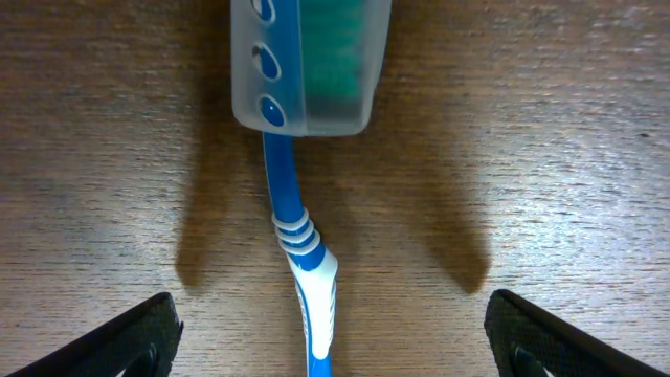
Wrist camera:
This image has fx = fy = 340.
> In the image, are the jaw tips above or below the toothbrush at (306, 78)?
below
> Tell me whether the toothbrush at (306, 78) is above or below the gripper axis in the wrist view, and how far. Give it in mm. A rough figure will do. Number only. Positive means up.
64
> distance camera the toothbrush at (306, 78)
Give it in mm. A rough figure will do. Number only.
53
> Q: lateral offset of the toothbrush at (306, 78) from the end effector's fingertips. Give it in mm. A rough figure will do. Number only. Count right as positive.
-4
